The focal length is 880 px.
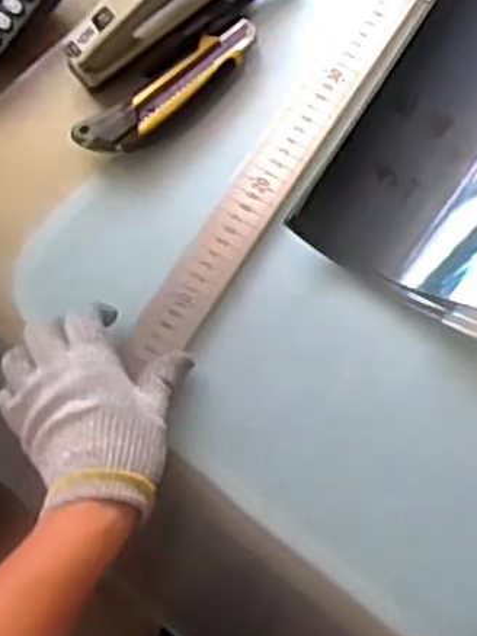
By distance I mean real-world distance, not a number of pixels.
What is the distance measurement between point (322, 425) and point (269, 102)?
24.0 cm

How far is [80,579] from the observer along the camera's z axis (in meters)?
0.475

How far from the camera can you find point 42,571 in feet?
1.545

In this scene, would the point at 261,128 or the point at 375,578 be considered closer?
the point at 375,578

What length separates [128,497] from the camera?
0.511 m

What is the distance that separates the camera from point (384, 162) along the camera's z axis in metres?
0.606

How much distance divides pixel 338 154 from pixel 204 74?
0.115 metres

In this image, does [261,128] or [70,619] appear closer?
[70,619]

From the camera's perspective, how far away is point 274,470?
22.25 inches

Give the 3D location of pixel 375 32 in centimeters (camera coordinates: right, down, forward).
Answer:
(10.0, -20.7, 63.3)

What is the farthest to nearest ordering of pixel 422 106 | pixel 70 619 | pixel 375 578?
pixel 422 106
pixel 375 578
pixel 70 619

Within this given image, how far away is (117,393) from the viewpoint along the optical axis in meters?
0.535

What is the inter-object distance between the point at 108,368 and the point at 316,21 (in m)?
0.307

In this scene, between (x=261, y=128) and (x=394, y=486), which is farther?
(x=261, y=128)

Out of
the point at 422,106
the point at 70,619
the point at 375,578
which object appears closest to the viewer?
the point at 70,619

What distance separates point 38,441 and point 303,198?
9.19 inches

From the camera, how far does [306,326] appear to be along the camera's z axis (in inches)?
22.84

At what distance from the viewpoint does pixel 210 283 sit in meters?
0.606

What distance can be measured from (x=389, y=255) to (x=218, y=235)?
118 millimetres

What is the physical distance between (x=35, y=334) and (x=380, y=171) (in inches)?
10.01

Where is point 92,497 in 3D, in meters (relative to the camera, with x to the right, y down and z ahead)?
(-0.081, 0.101, 0.505)

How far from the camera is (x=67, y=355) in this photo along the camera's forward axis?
1.822 ft

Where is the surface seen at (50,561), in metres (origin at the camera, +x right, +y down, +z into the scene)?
(-0.098, 0.129, 0.476)
